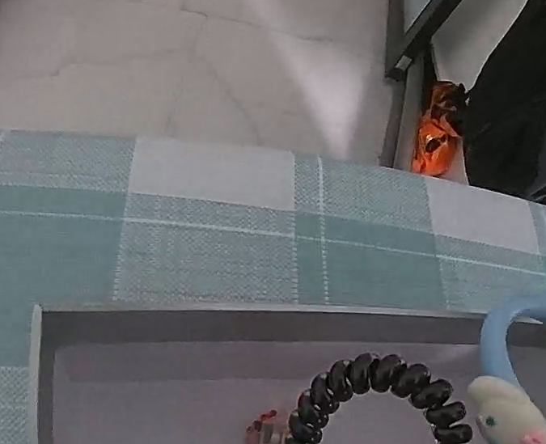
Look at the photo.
- From the camera's viewpoint, is the spot at x=450, y=124 closer in than the spot at x=166, y=240? True or false?
- False.
- Distance of the spot at x=234, y=395 relative to the spot at x=7, y=6? Reply in plain English.
- The actual distance between the spot at x=7, y=6 and the spot at x=234, y=395 is close to 102.4cm.
- In this picture, how far from the camera is the spot at x=7, y=6? Reply in plain English.
- The camera is separated from the spot at x=7, y=6 by 85.5cm.
- Camera distance of the spot at x=294, y=289? Reply in plain English.
- Judging by eye, the spot at x=294, y=289 is 19.6cm from the camera.
- For this image, determine the depth of the spot at x=14, y=441. Reply in plain English.
- The spot at x=14, y=441 sits 13.7cm from the camera.
